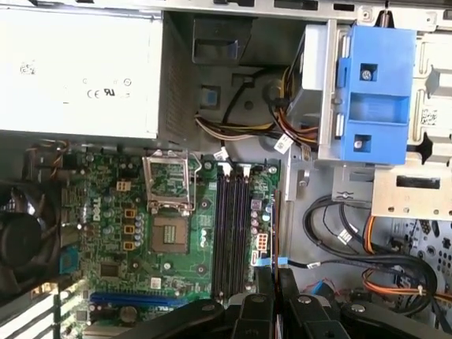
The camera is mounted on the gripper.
Operator: Would the blue bracket at (374, 78) go between two walls 0.82 inches apart?
Robot: no
Operator: Depth of the motherboard at (172, 224) from the viewer?
Robot: 14 inches
Operator: How far does the blue bracket at (374, 78) extend at its longest?
Robot: 3 inches
Operator: Looking at this photo, what's the depth of the fan at (28, 212)?
Robot: 10 inches
